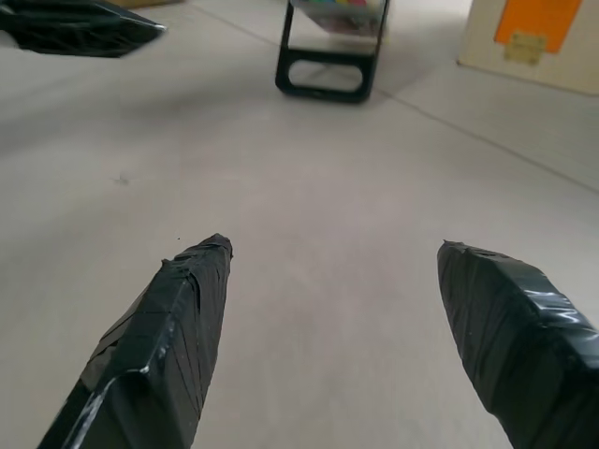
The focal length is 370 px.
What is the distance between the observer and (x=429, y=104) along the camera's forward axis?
289mm

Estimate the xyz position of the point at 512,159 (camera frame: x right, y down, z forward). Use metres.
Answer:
(0.141, -0.043, 0.238)

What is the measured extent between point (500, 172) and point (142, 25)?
244mm

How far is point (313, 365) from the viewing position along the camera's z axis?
0.497 feet

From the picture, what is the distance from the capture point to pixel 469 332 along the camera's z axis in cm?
8.2

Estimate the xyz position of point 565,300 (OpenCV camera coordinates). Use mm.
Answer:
(48, 14, 65)

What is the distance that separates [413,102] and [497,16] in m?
0.096

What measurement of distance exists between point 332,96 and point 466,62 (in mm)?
136

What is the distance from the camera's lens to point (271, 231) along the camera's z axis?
204mm

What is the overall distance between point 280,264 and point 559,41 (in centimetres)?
27.6

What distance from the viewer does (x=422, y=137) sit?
25.9 cm

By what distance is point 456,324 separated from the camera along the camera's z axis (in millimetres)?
89

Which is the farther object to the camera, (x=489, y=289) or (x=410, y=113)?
(x=410, y=113)

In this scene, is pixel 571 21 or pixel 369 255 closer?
pixel 369 255

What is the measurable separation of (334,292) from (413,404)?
0.189ft

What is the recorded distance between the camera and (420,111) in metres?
0.282

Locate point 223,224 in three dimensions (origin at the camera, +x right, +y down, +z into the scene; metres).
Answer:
(-0.041, 0.000, 0.210)

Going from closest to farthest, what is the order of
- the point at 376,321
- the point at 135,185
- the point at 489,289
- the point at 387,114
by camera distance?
the point at 489,289 < the point at 376,321 < the point at 135,185 < the point at 387,114

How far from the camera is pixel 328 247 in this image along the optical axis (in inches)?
7.66

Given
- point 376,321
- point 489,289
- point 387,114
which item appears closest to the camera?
point 489,289

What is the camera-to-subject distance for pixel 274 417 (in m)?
0.137

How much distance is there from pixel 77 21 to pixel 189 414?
0.247 m

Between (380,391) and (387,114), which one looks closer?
(380,391)
